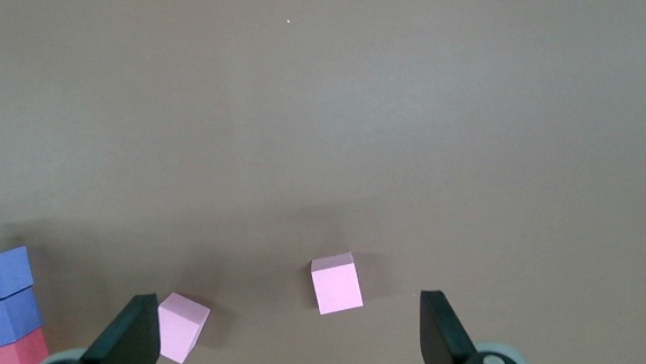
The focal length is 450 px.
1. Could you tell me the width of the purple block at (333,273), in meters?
The real width of the purple block at (333,273) is roughly 0.060 meters.
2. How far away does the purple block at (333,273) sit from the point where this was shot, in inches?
The estimated depth of the purple block at (333,273) from the camera is 23.9 inches.
